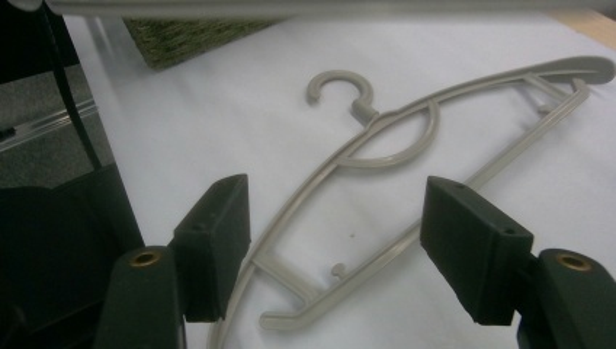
(1) camera to pixel <503, 143> distance pls
A: 4.2 cm
B: 14.9 cm
C: 28.1 cm
D: 7.9 cm
Solution: C
(2) What's the range from the camera to pixel <387, 327>?
A: 20.5 cm
B: 41.6 cm
C: 29.2 cm
D: 14.4 cm
Solution: A
(3) So is pixel <307, 231> further from the camera than 50 cm, would you say?
A: Yes
B: No
Solution: B
(4) how far away is pixel <53, 250> from the camera in this shot
A: 20.1 cm
B: 10.2 cm
C: 28.4 cm
D: 14.3 cm
Solution: C
(5) Estimate depth: pixel <112, 188>.
A: 71.5 cm
B: 36.0 cm
Solution: B
(6) Tell me the distance between the camera and pixel <404, 115>.
A: 29.8 cm
B: 17.5 cm
Solution: A
(7) What's the distance from my viewpoint to pixel <336, 38>?
A: 70.0 cm
B: 36.9 cm
Solution: B
